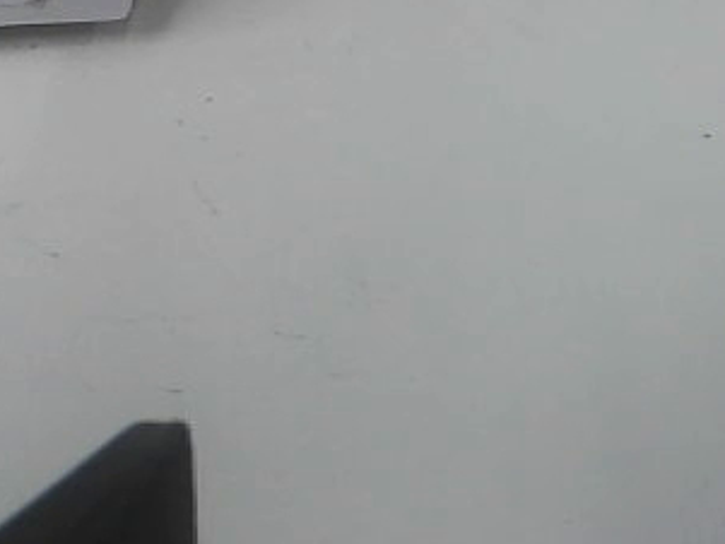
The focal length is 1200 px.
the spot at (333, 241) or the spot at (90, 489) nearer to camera spot at (90, 489)
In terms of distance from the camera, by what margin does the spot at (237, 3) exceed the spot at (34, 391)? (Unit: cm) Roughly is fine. 12
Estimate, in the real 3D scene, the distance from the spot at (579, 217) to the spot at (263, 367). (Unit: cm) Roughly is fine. 13
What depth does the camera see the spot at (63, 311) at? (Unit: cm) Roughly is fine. 46
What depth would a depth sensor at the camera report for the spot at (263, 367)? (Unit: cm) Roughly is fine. 43
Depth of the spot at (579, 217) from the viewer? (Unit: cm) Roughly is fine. 46
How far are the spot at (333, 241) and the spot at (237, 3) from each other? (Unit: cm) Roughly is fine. 15
